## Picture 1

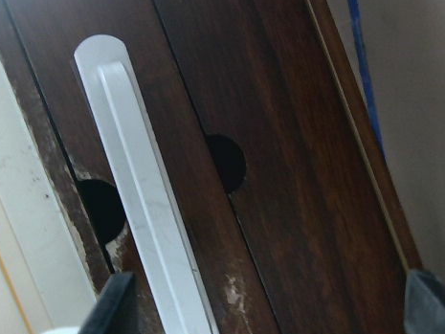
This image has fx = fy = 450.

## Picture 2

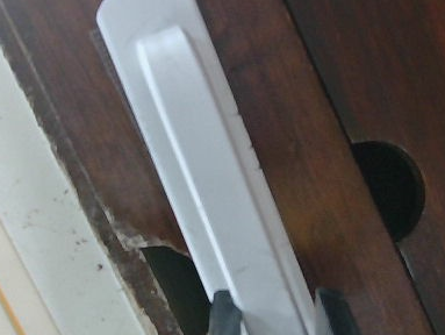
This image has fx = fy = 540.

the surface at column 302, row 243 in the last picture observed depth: 191 mm.
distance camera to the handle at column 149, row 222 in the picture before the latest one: 236 mm.
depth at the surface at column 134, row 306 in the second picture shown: 190 mm.
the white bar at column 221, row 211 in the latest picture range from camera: 150 mm.
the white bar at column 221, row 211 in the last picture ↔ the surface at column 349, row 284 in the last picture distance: 69 mm.
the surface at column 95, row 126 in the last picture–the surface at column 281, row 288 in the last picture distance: 84 mm.
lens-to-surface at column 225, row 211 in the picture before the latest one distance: 278 mm.
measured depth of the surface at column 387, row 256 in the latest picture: 193 mm.
